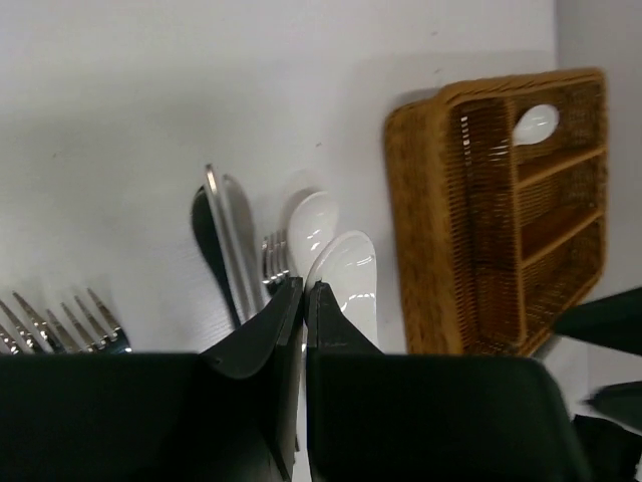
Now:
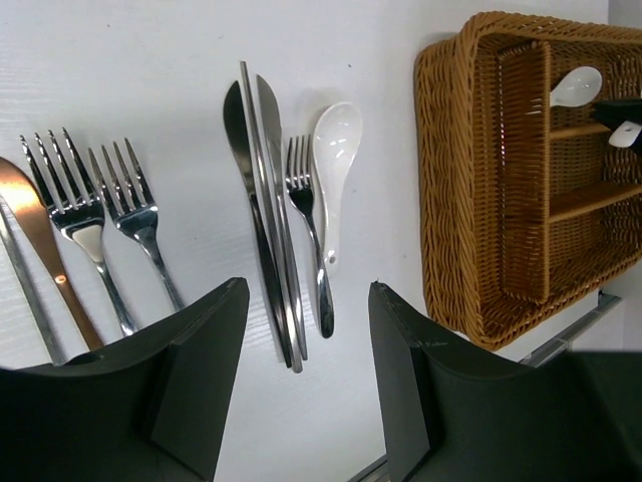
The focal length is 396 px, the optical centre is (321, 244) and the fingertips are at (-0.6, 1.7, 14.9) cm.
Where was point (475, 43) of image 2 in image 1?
[445, 116]
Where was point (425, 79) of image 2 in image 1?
[396, 147]
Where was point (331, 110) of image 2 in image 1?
[305, 203]
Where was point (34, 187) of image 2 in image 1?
out of view
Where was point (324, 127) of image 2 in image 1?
[299, 221]
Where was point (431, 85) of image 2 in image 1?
[403, 154]
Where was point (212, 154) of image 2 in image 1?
[181, 264]
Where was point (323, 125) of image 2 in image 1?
[298, 219]
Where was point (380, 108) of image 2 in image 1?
[352, 179]
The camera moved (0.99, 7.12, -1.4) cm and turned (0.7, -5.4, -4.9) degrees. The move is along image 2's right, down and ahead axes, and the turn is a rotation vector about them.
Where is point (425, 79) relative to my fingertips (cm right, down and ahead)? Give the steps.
Same point in image 1: (396, 147)
Lens distortion: small
With the camera's turn undone = (396, 147) rotated by (-0.7, 5.4, 4.9) degrees = (443, 158)
Shift in y = 158 - 79 = 79 px
Pixels from centre = 158 - 244 = -86 px
Depth = (focal length * move down - pixels from centre * move ahead) / shift = (396 * 7.12 - (-86) * (-1.4)) / 79 = (2819.52 - 120.4) / 79 = 2699.12 / 79 = 34.2 cm
Right of the camera ≈ 9.1 cm
Down from the camera ≈ -14.4 cm
Offset = (right, down, depth) - fingertips = (9.1, -14.4, 34.2) - (-0.6, 1.7, 14.9) = (9.7, -16.1, 19.3) cm
Between the fingers? no
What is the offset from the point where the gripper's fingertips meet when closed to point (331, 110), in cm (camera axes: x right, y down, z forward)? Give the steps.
Same point in image 1: (305, 203)
Lens distortion: small
With the camera's turn undone = (305, 203) rotated by (-0.7, 5.4, 4.9) degrees = (346, 208)
Shift in y = 208 - 110 = 98 px
Pixels from centre = 208 - 244 = -36 px
Depth = (focal length * move down - pixels from centre * move ahead) / shift = (396 * 7.12 - (-36) * (-1.4)) / 98 = (2819.52 - 50.4) / 98 = 2769.12 / 98 = 28.3 cm
Right of the camera = (x - centre x) * depth / focal length = (331 - 321) * 28.3 / 396 = 0.7 cm
Down from the camera = (y - centre y) * depth / focal length = (110 - 244) * 28.3 / 396 = -9.6 cm
Offset = (right, down, depth) - fingertips = (0.7, -9.6, 28.3) - (-0.6, 1.7, 14.9) = (1.3, -11.3, 13.4) cm
Between the fingers? no
